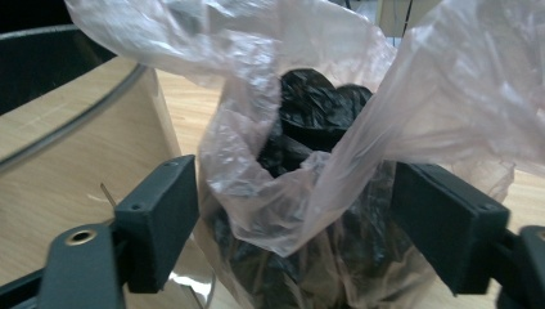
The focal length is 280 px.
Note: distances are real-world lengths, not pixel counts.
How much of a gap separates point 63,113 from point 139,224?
1.520ft

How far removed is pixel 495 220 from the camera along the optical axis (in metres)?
0.065

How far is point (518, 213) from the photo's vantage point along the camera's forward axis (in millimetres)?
219

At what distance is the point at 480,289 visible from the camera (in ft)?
0.229

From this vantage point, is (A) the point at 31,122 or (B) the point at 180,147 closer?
(B) the point at 180,147

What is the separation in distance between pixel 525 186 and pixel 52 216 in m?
0.429

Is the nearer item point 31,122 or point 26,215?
point 26,215

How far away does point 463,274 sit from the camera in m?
0.069

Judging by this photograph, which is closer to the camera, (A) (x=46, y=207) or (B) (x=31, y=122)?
(A) (x=46, y=207)

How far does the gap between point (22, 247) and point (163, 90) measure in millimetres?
275

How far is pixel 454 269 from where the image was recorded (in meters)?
0.071

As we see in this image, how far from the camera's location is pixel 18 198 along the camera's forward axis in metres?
0.288

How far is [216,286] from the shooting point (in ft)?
0.642

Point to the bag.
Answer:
[309,129]

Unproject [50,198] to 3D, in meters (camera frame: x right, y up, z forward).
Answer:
(-0.226, -0.046, 0.283)

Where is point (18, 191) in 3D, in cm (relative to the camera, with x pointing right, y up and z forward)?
(-27.1, -4.0, 29.7)

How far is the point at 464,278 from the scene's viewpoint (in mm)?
69

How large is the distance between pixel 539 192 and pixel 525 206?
0.079ft

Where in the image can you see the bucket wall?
[79,147]
